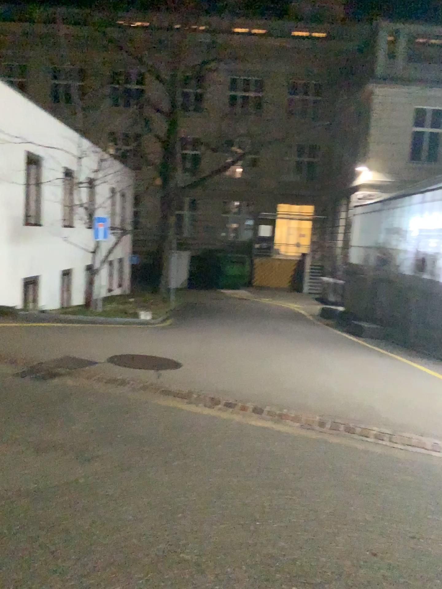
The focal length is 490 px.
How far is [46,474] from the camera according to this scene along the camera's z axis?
127 inches

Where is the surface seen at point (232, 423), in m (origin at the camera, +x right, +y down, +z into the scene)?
(0.12, 1.26, 4.56)

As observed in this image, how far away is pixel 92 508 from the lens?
291cm

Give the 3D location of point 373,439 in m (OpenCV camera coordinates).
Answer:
(1.39, 1.38, 4.47)

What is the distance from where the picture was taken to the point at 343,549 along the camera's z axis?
2768mm

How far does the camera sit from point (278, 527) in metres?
2.92

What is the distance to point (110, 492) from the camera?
10.2 feet

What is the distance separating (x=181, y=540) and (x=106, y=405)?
85.0 inches

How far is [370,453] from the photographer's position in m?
4.16

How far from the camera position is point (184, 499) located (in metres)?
3.12

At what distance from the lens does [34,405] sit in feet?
14.5

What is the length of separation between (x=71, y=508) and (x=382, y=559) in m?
1.80

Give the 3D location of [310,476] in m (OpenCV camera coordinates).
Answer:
(0.67, 1.40, 3.63)

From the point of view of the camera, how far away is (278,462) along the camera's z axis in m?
3.81
